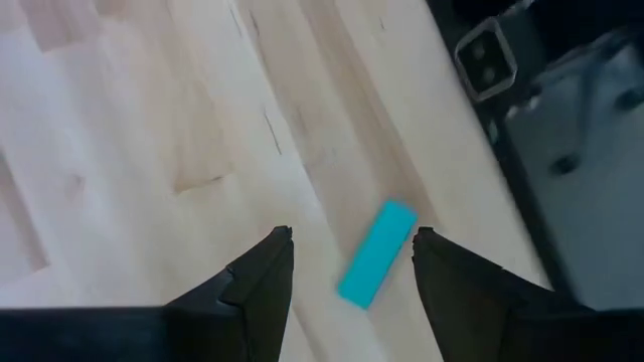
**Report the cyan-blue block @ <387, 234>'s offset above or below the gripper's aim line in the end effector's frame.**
60 millimetres down.

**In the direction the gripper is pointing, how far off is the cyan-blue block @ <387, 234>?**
Around 113 millimetres.

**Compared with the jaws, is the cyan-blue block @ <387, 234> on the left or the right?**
Right.

